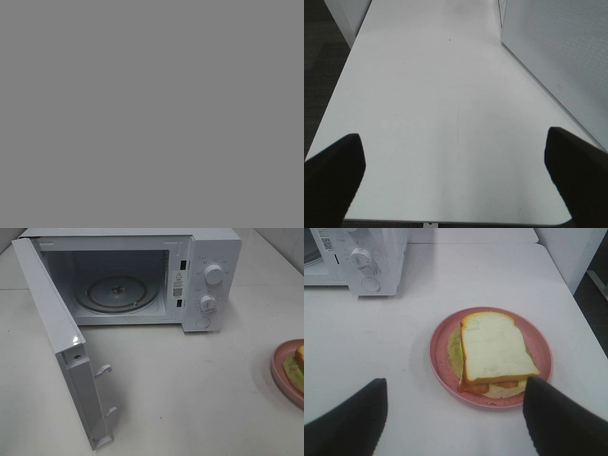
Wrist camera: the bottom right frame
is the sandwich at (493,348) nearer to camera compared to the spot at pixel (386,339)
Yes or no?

Yes

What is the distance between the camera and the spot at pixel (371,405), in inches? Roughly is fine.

4

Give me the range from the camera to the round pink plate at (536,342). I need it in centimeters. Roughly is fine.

44

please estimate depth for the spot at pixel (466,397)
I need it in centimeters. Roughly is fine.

37

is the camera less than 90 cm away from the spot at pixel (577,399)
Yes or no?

Yes

